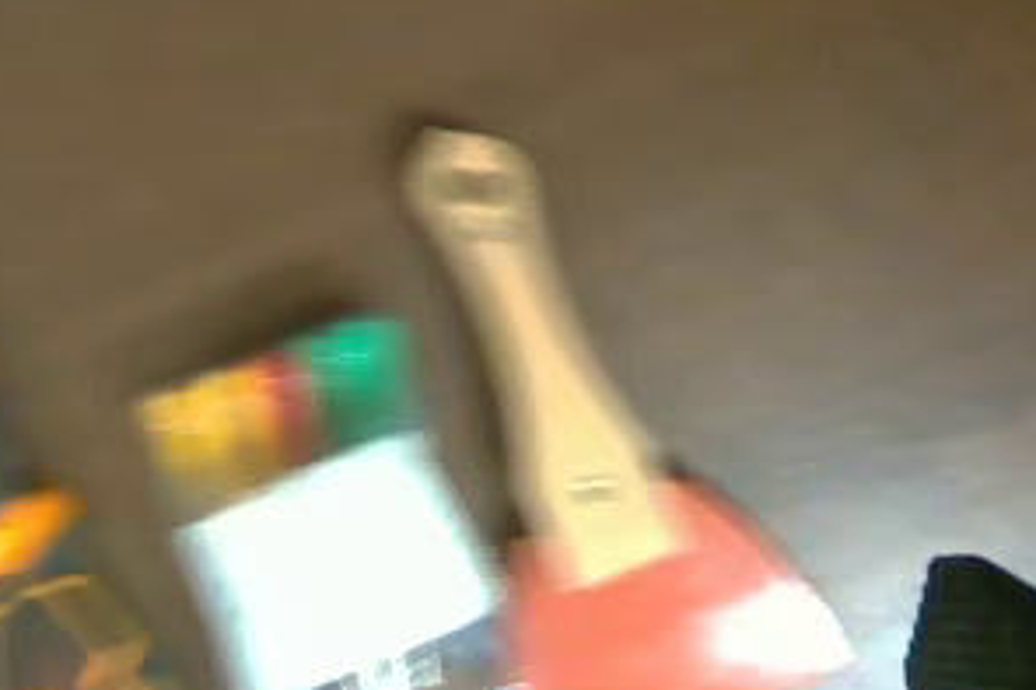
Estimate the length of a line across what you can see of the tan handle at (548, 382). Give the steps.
Physical size ≈ 12.9 cm
Edges: (448, 130), (625, 573)
Size in the image = √((625 - 448)² + (573 - 130)²) = 477 px
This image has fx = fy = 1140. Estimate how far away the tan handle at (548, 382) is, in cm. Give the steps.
Depth = focal length · physical size / size in the image = 1140 · 12.9 / 477 = 30.8 cm
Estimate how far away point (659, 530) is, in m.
0.311
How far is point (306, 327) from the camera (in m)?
0.319
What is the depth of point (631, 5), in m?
0.330
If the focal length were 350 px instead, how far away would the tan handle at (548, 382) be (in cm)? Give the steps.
Depth = focal length · physical size / size in the image = 350 · 12.9 / 477 = 9.5 cm
